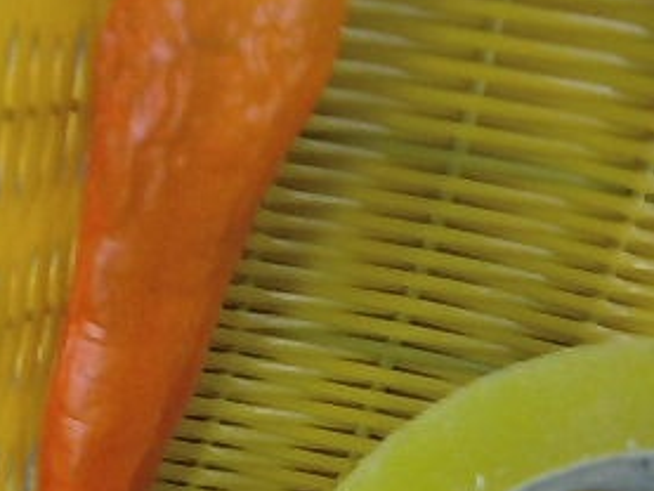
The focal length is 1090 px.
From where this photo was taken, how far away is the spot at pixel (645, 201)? ~21.7 centimetres
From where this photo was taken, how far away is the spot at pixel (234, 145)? ~18.2 centimetres
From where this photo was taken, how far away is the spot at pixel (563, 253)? ~21.9 centimetres
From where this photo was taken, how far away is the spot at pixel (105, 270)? ~19.3 centimetres
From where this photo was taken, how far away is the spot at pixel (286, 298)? ~22.2 centimetres
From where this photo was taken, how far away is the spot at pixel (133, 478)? ~21.0 centimetres
